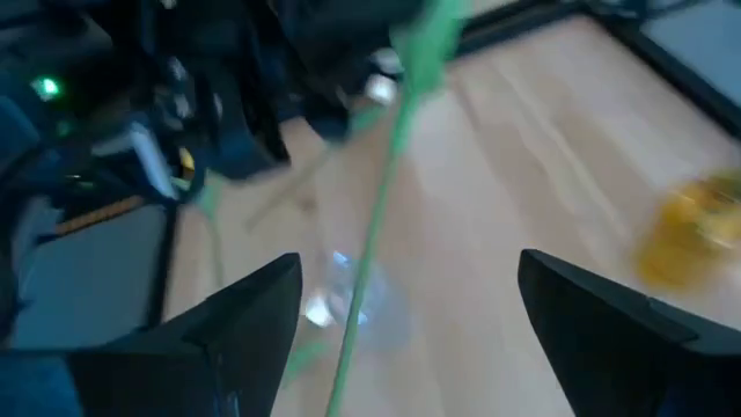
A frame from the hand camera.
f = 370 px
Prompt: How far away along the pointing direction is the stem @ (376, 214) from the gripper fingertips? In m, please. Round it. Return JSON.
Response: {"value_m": 0.37}

